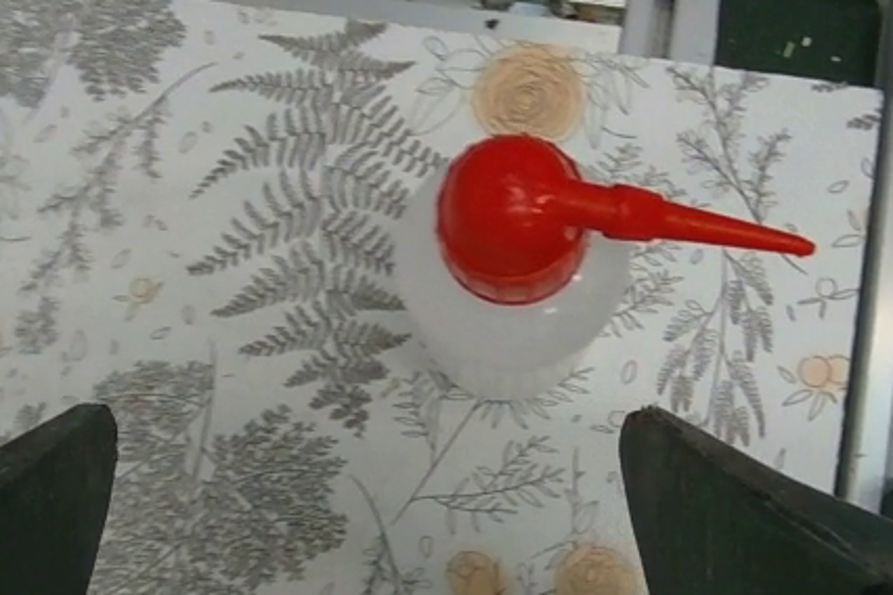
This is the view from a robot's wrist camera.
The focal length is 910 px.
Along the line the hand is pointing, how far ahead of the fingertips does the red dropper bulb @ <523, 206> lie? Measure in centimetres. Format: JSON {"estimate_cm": 5.1}
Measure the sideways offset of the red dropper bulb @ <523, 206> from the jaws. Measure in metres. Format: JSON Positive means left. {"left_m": -0.030}
